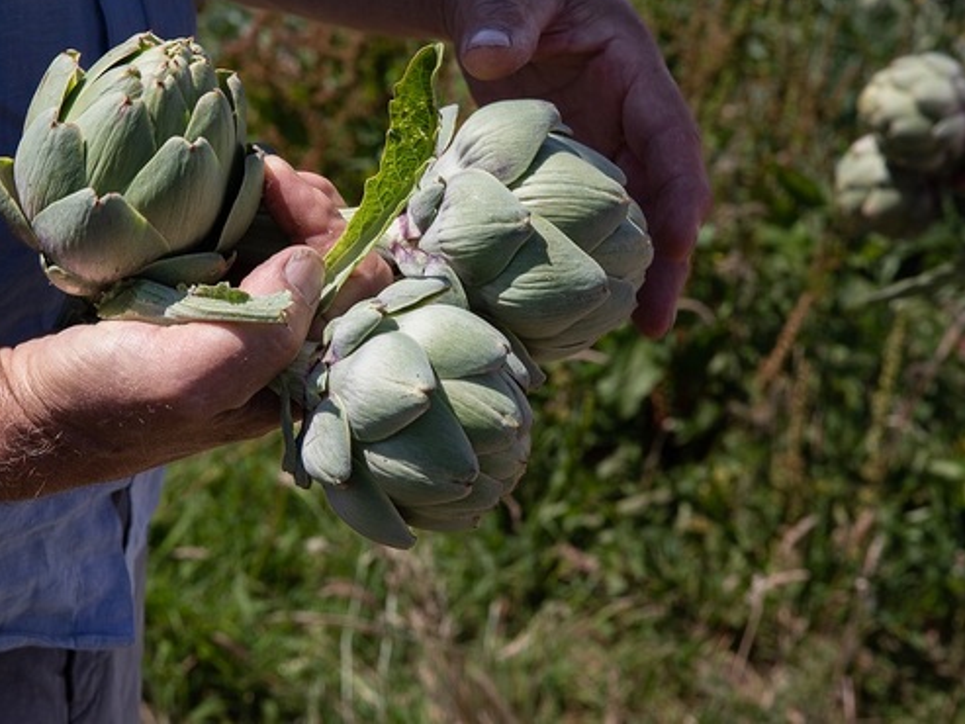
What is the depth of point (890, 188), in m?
2.633
